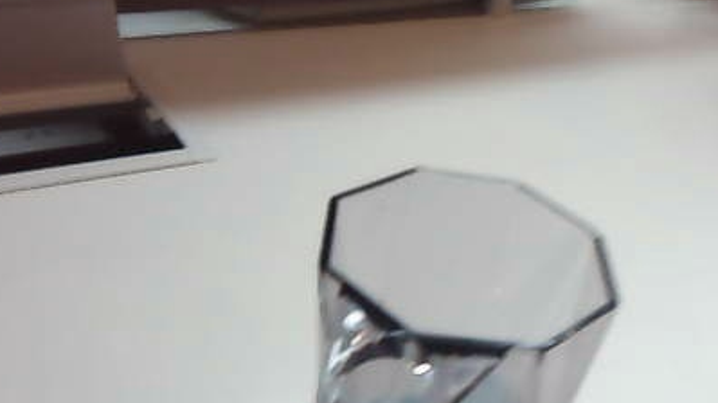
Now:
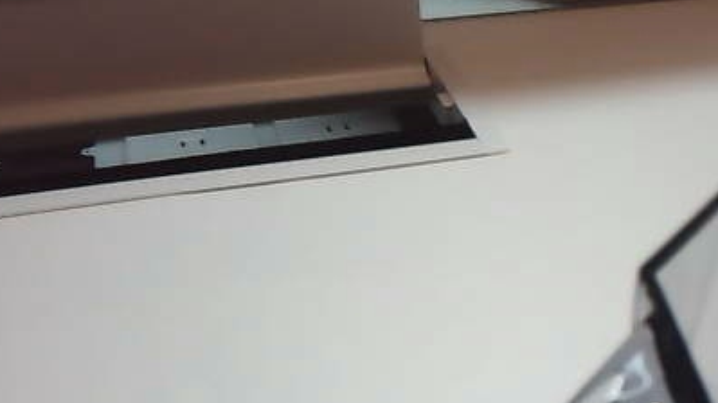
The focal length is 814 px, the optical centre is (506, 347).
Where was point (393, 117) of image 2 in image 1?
[105, 130]
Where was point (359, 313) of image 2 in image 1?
[96, 302]
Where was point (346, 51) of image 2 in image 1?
[51, 69]
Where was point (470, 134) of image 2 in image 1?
[179, 144]
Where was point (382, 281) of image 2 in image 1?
[114, 274]
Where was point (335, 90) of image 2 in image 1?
[44, 106]
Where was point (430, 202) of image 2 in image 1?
[151, 205]
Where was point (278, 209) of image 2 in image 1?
[4, 217]
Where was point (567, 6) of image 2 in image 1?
[260, 27]
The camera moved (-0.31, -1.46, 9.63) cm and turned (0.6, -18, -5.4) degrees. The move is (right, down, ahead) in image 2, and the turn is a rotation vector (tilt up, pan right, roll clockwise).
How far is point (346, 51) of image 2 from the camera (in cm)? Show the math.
Same point in image 1: (51, 69)
Lens distortion: small
Without the rotation = (51, 69) rotated by (-0.6, 18, 5.4) degrees = (369, 82)
Parallax in y = 82 - 51 = 31 px
Pixels from centre = 82 - 347 = -265 px
Depth = (focal length × move down - pixels from centre × move ahead) / parallax = (814 × (-1.46) - (-265) × 9.63) / 31 = (-1188.44 - (-2551.95)) / 31 = 1363.51 / 31 = 44.0 cm
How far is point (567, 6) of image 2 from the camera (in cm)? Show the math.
Same point in image 1: (260, 27)
Lens distortion: small
Without the rotation = (260, 27) rotated by (-0.6, 18, 5.4) degrees = (552, 40)
Parallax in y = 40 - 6 = 34 px
Pixels from centre = 40 - 347 = -307 px
Depth = (focal length × move down - pixels from centre × move ahead) / parallax = (814 × (-1.46) - (-307) × 9.63) / 34 = (-1188.44 - (-2956.41)) / 34 = 1767.97 / 34 = 52.0 cm
